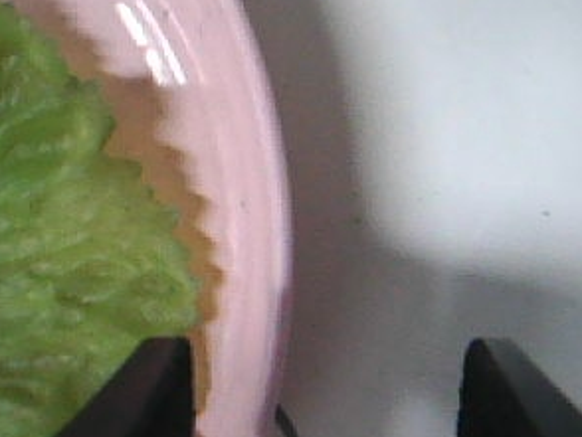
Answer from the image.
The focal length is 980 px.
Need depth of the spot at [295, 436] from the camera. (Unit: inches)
Looks like 6.9 inches.
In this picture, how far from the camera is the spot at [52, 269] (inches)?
The depth is 6.9 inches.
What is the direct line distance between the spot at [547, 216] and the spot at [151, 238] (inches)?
Roughly 2.6 inches.
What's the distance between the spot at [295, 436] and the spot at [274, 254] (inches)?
About 1.4 inches.
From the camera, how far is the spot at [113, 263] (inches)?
Roughly 6.8 inches.
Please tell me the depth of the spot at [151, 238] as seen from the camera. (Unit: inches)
It's 6.7 inches away.
